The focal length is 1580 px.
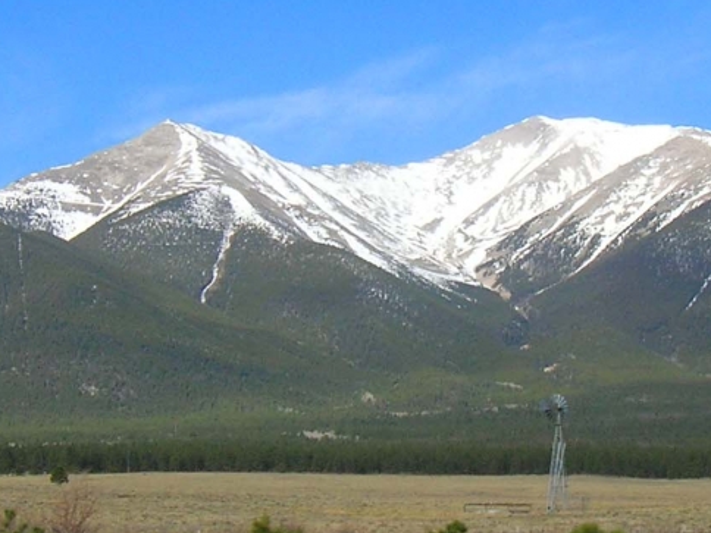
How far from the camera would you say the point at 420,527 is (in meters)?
78.4

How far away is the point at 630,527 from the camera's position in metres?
74.9

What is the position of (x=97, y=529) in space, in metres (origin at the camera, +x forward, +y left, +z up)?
(64.10, 10.41, -10.62)

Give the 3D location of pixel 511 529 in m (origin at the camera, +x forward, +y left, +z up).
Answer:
(79.32, -7.85, -13.19)

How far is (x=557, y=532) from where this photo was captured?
2858 inches

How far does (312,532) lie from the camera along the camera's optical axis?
66.5 m

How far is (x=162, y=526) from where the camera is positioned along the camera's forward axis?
250 ft

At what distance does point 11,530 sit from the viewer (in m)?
56.8

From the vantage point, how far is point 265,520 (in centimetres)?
5192

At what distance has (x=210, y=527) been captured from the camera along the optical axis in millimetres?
72654

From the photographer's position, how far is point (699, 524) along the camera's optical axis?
7701cm
